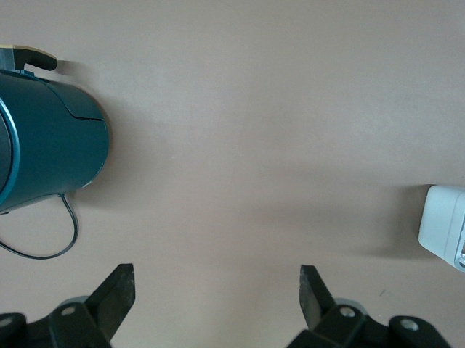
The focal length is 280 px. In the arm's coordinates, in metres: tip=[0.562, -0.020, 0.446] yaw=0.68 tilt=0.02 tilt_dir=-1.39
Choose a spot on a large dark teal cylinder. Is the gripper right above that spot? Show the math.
Large dark teal cylinder: pixel (47, 141)
Where the gripper would land: (232, 184)
Offset right in the picture ≈ -0.265 m
Offset up in the picture ≈ 0.094 m
Picture right, in the arm's axes = (cos(yaw), sin(yaw)) = (cos(0.68), sin(0.68)) = (0.778, 0.629)
Picture up, in the arm's axes = (-sin(yaw), cos(yaw)) = (-0.629, 0.778)
Move = offset right × picture right + offset up × picture up = -0.265 × (0.778, 0.629) + 0.094 × (-0.629, 0.778) = (-0.265, -0.094) m
New position = tip + move = (0.562, -0.020) + (-0.265, -0.094) = (0.297, -0.114) m
Length of the move = √((-0.265)² + (-0.094)²) = 0.281 m
Lined up (within 0.02 m)? 0.281 ≥ 0.02, so no
